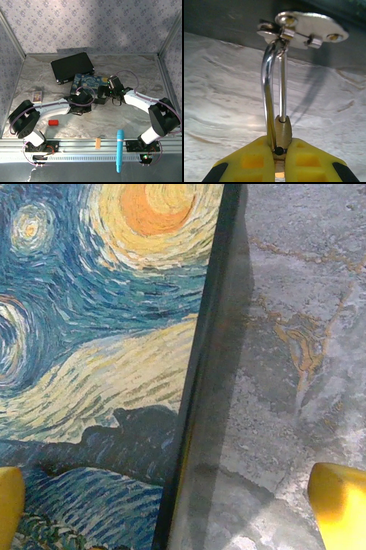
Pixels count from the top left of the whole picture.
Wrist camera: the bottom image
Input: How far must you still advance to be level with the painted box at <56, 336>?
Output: 2.4 centimeters or so.
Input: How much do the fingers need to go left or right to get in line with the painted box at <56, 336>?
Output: 3.7 centimeters to the left, more or less.
